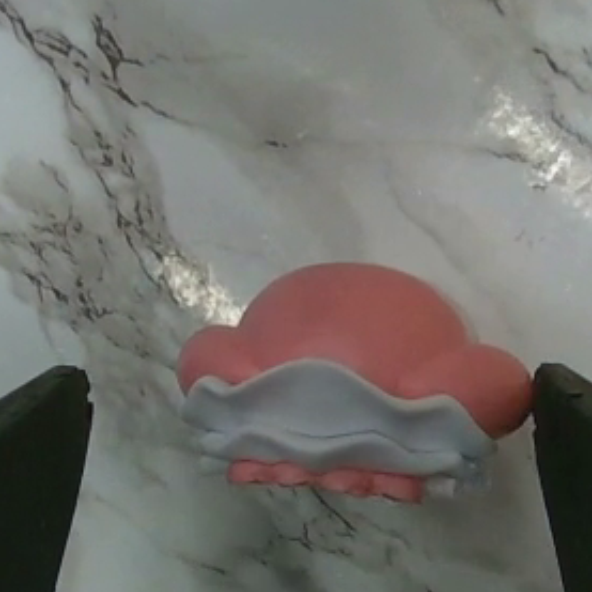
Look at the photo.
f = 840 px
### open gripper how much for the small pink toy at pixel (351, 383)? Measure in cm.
3.6 centimeters.

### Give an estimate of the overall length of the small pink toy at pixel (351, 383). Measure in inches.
2.2 inches.

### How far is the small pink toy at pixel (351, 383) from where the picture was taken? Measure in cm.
11.9 centimeters.

